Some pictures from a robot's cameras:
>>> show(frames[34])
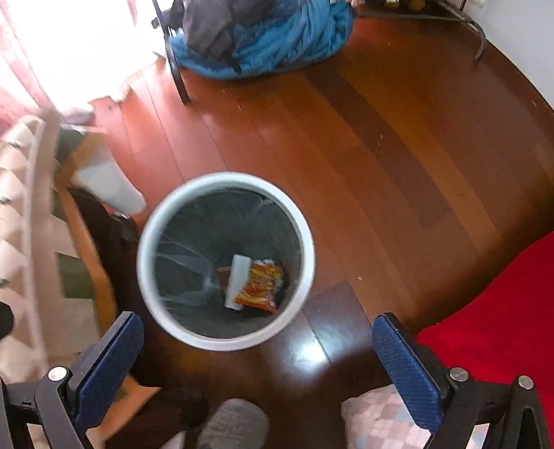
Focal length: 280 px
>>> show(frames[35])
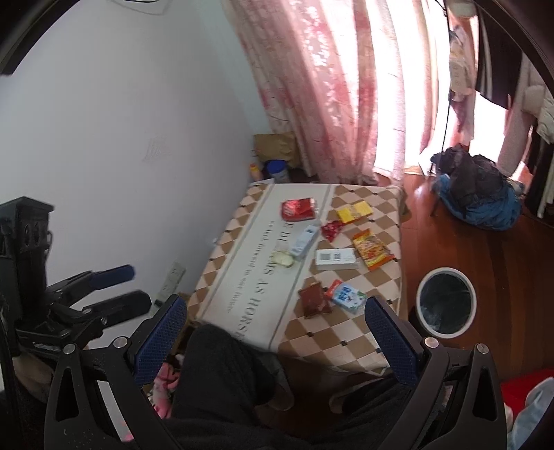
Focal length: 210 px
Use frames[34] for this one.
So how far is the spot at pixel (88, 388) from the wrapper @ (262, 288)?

18.2 inches.

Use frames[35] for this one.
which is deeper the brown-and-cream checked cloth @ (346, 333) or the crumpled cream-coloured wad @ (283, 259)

The crumpled cream-coloured wad.

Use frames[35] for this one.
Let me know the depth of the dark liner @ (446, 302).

24.2 inches.

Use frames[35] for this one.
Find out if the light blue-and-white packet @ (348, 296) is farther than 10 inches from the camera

Yes.

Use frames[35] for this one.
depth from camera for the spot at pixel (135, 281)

28.6 inches.

